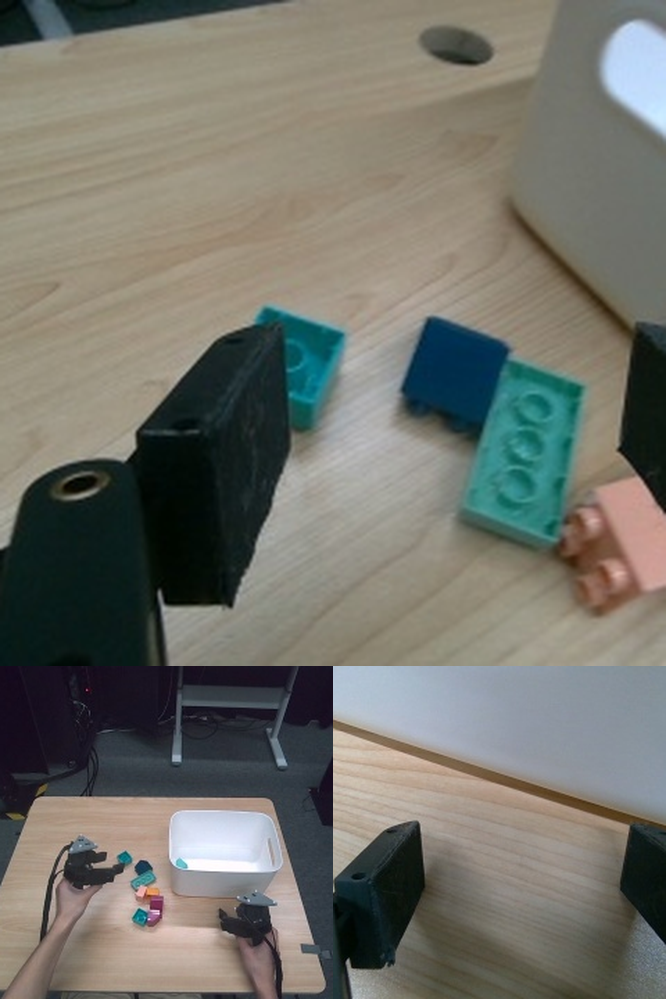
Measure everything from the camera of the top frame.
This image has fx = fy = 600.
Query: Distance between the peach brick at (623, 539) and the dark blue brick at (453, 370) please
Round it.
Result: 3 inches.
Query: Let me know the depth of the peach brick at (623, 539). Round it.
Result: 6 inches.
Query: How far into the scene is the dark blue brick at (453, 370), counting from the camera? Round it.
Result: 8 inches.
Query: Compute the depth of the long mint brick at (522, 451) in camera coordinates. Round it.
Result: 8 inches.
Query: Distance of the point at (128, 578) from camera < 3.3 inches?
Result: Yes.
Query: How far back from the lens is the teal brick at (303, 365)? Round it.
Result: 8 inches.
